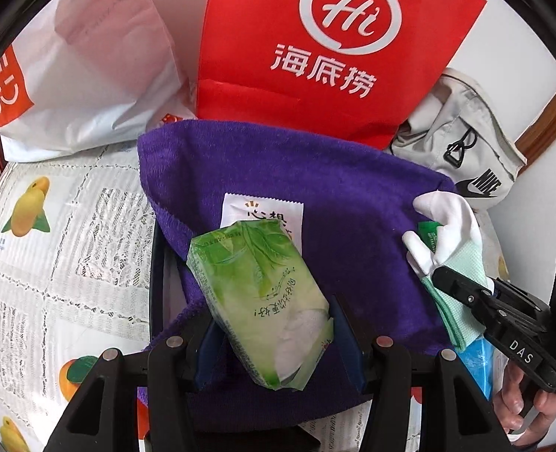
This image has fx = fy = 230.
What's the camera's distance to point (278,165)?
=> Its depth is about 0.197m.
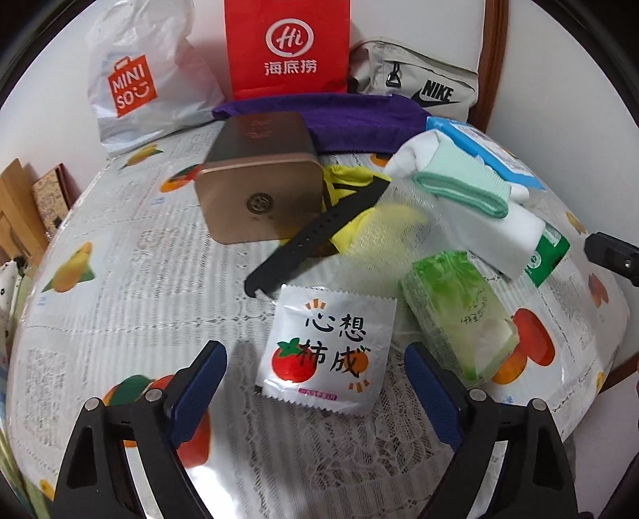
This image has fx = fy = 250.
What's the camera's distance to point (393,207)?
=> Its depth is about 0.143m.
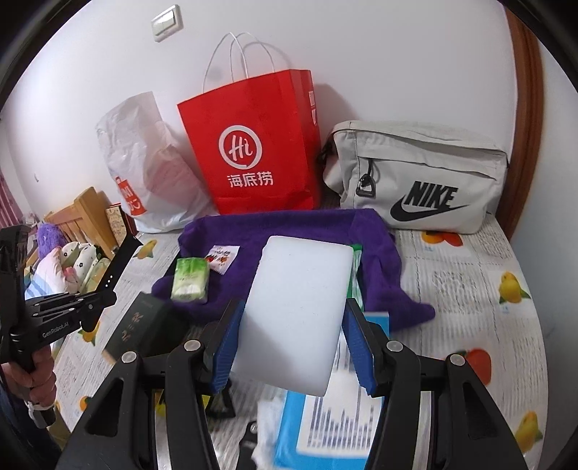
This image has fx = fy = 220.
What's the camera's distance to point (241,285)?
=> Its depth is about 0.327m.
